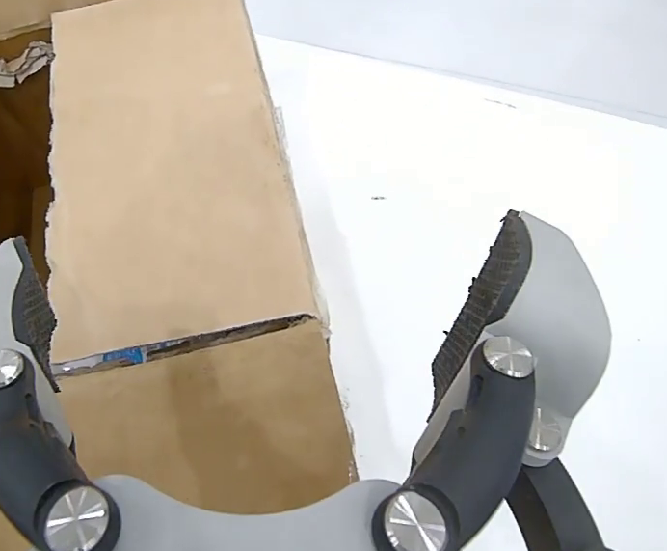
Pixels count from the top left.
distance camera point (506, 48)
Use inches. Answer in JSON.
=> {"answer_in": 49.8}
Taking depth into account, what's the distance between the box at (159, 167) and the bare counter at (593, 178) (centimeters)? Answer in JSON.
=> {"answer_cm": 35.5}
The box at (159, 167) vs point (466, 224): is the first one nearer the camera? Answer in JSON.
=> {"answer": true}
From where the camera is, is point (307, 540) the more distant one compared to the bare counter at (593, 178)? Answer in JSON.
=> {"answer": false}
